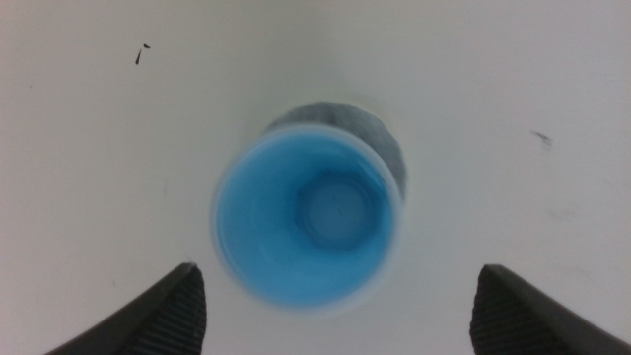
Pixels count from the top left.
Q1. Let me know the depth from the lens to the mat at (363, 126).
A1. 23.1 centimetres

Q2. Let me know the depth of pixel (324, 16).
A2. 23.8 centimetres

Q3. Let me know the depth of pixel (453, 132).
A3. 22.7 centimetres

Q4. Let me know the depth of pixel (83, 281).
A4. 26.1 centimetres

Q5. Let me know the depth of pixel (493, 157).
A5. 22.4 centimetres

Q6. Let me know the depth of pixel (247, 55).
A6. 24.6 centimetres

